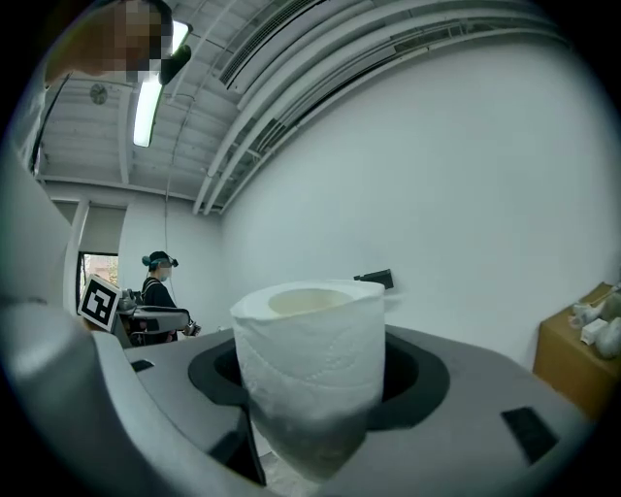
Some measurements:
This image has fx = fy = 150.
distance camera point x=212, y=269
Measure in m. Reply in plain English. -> Point x=212, y=269 appears at a camera distance of 2.11 metres.
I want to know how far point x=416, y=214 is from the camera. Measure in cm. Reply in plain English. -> The camera is separated from point x=416, y=214 by 64 centimetres.
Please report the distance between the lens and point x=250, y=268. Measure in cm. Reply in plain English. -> The z-distance from the camera to point x=250, y=268 is 162 centimetres.
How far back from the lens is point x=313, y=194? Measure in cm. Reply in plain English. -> The camera is separated from point x=313, y=194 by 108 centimetres.
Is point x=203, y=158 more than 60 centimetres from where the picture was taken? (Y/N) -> Y
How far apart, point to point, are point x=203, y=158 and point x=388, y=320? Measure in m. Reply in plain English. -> The distance separating point x=203, y=158 and point x=388, y=320 is roughly 2.64 metres.
